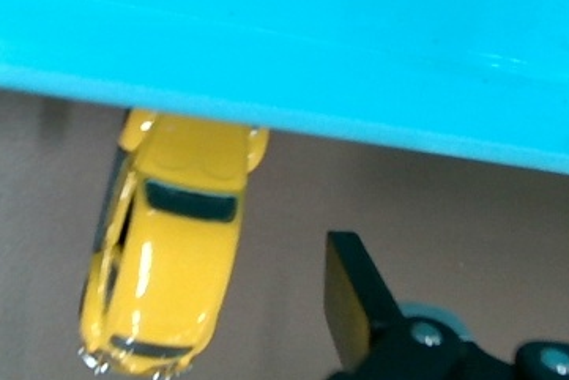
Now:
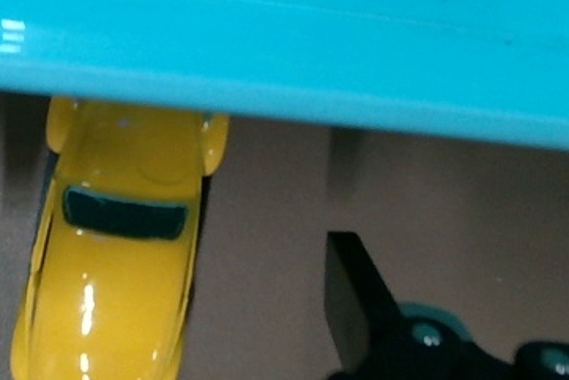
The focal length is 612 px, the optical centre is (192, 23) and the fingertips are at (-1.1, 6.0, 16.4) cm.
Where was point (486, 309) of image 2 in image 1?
[452, 292]
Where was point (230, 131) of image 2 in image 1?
[270, 140]
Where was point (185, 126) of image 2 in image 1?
[237, 135]
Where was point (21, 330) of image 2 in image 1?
[95, 289]
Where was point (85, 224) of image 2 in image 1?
[160, 208]
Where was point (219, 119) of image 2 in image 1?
[264, 129]
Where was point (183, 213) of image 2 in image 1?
[235, 202]
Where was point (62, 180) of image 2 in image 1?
[140, 173]
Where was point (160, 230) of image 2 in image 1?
[216, 215]
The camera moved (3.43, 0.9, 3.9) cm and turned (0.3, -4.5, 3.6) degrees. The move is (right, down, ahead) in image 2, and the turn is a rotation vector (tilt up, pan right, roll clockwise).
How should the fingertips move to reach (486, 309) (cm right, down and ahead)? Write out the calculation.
Match in image 1: (452, 292)
Lens distortion: small
With the camera's turn undone = (452, 292) rotated by (-0.3, 4.5, -3.6) degrees = (529, 287)
Parallax in x = 529 − 486 = 43 px
Pixels from centre = 529 − 192 = 337 px
Depth = (focal length × move right − pixels from centre × move ahead) / parallax = (612 × 3.43 − 337 × 3.9) / 43 = (2099.16 − 1314.3) / 43 = 784.86 / 43 = 18.3 cm
Right of the camera = (x − centre x) × depth / focal length = (486 − 192) × 18.3 / 612 = 8.8 cm
Down from the camera = (y − centre y) × depth / focal length = (309 − 23) × 18.3 / 612 = 8.6 cm
Offset = (right, down, depth) − fingertips = (8.8, 8.6, 18.3) − (-1.1, 6.0, 16.4) = (9.9, 2.6, 1.9) cm
Between the fingers? no
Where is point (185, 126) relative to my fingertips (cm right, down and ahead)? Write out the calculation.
Match in image 1: (237, 135)
Lens distortion: small
With the camera's turn undone = (237, 135) rotated by (-0.3, 4.5, -3.6) degrees = (293, 135)
Parallax in x = 293 − 185 = 108 px
Pixels from centre = 293 − 192 = 101 px
Depth = (focal length × move right − pixels from centre × move ahead) / parallax = (612 × 3.43 − 101 × 3.9) / 108 = (2099.16 − 393.9) / 108 = 1705.26 / 108 = 15.8 cm
Right of the camera = (x − centre x) × depth / focal length = (185 − 192) × 15.8 / 612 = -0.2 cm
Down from the camera = (y − centre y) × depth / focal length = (126 − 23) × 15.8 / 612 = 2.7 cm
Offset = (right, down, depth) − fingertips = (-0.2, 2.7, 15.8) − (-1.1, 6.0, 16.4) = (0.9, -3.3, -0.6) cm
Between the fingers? no
